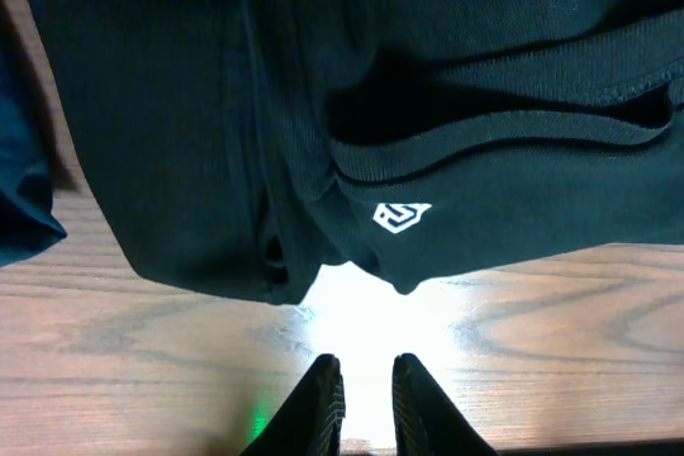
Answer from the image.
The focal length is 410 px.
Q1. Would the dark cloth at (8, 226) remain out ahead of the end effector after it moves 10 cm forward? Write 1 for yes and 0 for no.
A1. 0

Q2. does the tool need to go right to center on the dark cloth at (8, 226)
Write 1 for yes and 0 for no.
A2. 0

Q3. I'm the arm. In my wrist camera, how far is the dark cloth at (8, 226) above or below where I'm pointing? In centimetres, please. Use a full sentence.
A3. Viewed through the wrist-mounted camera, the dark cloth at (8, 226) is displaced vertically from the gripper's boresight by 1.2 cm up.

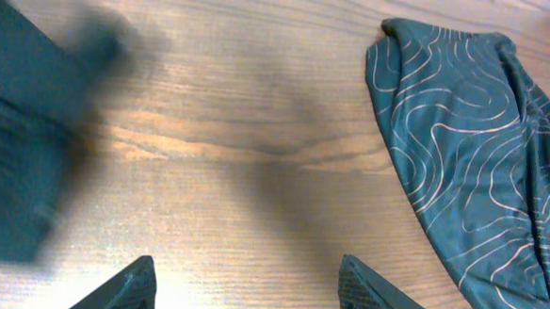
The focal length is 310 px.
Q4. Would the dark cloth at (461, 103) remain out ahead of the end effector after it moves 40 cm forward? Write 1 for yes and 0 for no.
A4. 0

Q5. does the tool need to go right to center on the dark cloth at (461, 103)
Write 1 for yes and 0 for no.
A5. 1

